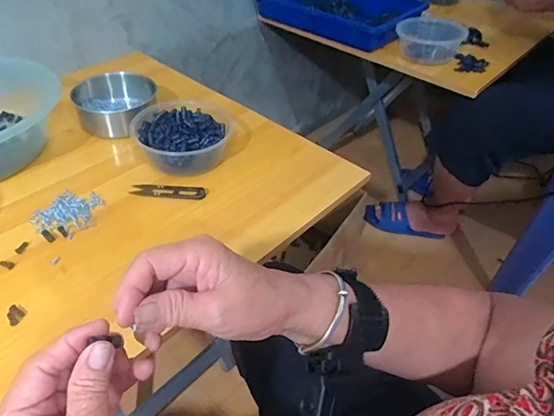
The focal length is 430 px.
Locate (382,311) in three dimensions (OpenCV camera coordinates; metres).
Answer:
(0.075, 0.073, 0.310)

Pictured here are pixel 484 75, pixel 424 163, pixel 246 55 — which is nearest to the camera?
pixel 484 75

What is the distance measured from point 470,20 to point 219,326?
96.1 centimetres

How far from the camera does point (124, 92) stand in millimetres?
679

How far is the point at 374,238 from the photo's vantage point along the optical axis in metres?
1.109

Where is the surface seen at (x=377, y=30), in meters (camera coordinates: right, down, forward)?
(0.184, -0.326, 0.791)

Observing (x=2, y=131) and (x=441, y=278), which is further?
(x=441, y=278)

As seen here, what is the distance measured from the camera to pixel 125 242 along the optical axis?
49.3 centimetres

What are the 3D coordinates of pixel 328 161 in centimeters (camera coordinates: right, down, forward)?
(7.3, -6.8, 61.9)

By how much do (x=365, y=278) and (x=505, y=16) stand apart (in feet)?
1.946

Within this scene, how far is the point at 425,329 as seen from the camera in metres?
0.319

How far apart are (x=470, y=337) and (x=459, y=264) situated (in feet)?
2.693

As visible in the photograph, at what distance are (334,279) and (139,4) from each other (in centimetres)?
71.7

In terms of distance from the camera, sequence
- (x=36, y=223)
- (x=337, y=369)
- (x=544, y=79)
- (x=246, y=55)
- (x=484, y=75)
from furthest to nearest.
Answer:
(x=246, y=55)
(x=484, y=75)
(x=544, y=79)
(x=36, y=223)
(x=337, y=369)

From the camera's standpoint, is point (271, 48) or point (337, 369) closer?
point (337, 369)

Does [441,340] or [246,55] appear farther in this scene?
[246,55]

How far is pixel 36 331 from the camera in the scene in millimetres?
407

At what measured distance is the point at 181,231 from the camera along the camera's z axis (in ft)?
1.690

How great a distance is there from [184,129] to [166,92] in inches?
7.28

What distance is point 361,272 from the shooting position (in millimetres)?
1024

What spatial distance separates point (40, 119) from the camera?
64.3 centimetres

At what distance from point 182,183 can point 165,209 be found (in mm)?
48

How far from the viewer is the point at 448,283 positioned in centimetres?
108.1
